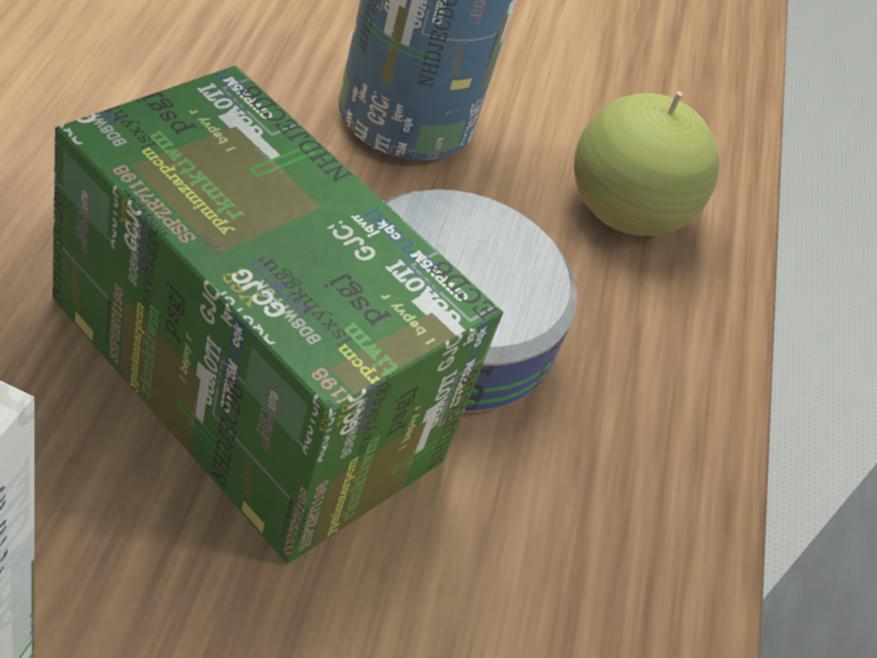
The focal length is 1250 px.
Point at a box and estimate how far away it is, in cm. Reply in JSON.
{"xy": [264, 303], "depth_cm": 35.1}
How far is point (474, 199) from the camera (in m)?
0.47
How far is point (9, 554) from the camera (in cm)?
20.2
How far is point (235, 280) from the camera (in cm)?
35.4
